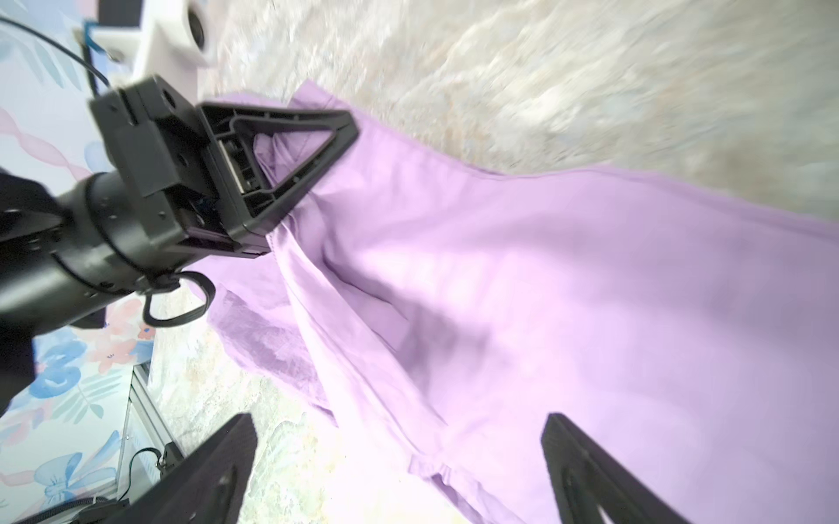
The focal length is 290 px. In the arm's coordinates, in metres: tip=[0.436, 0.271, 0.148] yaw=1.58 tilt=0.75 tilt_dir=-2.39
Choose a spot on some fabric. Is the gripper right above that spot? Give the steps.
Fabric: at (473, 301)
Where the gripper would land: (507, 350)
Error right in the image ≈ -0.012 m
Error up in the image ≈ 0.034 m
Image right, in the arm's axes = (cos(yaw), sin(yaw)) = (cos(1.58), sin(1.58)) = (-0.009, 1.000)
Image up, in the arm's axes = (-sin(yaw), cos(yaw)) = (-1.000, -0.009)
Move = error right · image right + error up · image up = -0.012 · (-0.009, 1.000) + 0.034 · (-1.000, -0.009) = (-0.034, -0.012) m
Goal = tip + move = (0.436, 0.271) + (-0.034, -0.012) = (0.402, 0.259) m
Distance to move = √((-0.034)² + (-0.012)²) = 0.036 m
Lined up (within 0.02 m)? 0.036 ≥ 0.02, so no
